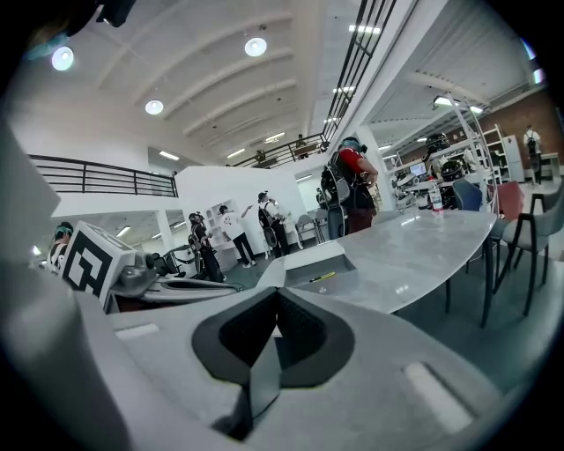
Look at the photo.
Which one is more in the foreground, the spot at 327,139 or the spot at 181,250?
spot at 181,250

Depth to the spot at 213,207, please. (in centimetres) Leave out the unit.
375

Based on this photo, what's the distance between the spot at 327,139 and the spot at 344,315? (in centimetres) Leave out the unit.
616

